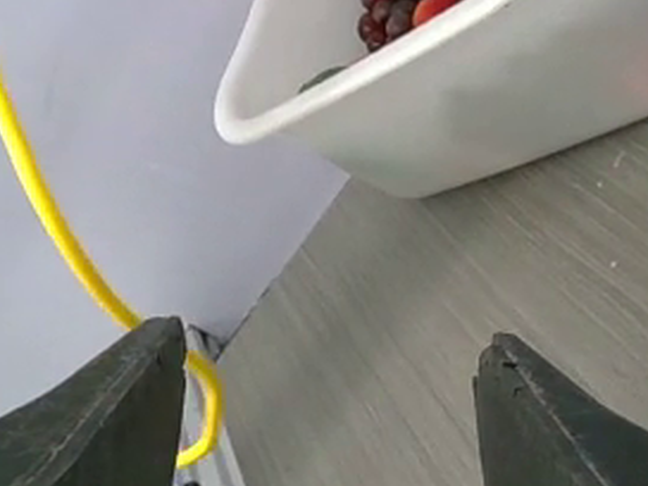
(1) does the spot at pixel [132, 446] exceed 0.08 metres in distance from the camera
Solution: yes
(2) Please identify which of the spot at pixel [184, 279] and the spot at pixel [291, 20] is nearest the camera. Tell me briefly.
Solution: The closer one is the spot at pixel [291, 20].
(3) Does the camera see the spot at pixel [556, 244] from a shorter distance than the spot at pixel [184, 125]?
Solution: yes
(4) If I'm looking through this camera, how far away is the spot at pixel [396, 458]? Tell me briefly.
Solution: About 0.555 metres.
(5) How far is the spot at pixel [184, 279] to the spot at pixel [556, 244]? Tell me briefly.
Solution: Close to 0.404 metres.
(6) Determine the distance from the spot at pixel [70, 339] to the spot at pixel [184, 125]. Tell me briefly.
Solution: Approximately 0.221 metres.
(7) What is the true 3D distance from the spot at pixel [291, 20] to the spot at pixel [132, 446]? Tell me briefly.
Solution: They're about 0.599 metres apart.
